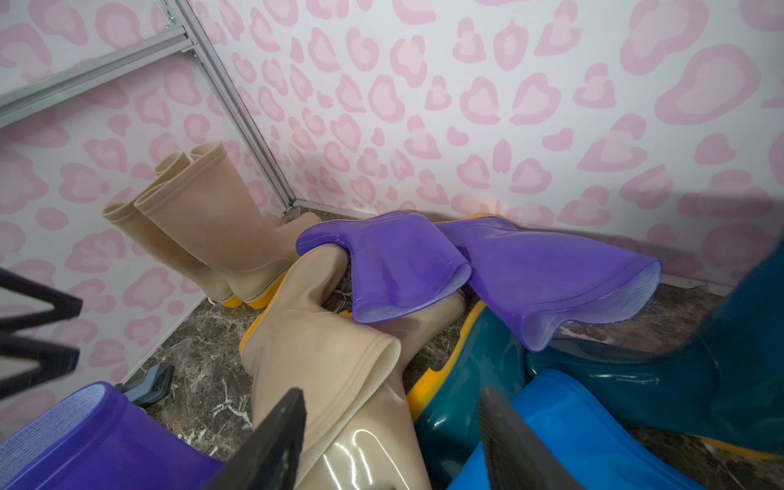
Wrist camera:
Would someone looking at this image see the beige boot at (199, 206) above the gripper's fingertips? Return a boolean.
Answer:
true
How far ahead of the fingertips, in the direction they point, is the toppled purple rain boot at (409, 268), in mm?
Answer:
roughly 285 mm
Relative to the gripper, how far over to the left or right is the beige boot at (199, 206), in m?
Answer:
left 0.285 m
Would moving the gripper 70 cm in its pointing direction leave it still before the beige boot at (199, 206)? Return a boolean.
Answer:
false
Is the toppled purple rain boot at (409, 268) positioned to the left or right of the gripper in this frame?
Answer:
right
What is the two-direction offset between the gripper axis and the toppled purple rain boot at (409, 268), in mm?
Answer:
right 28 mm; down 119 mm
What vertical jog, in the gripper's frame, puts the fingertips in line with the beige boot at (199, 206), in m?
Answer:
down 0.045 m
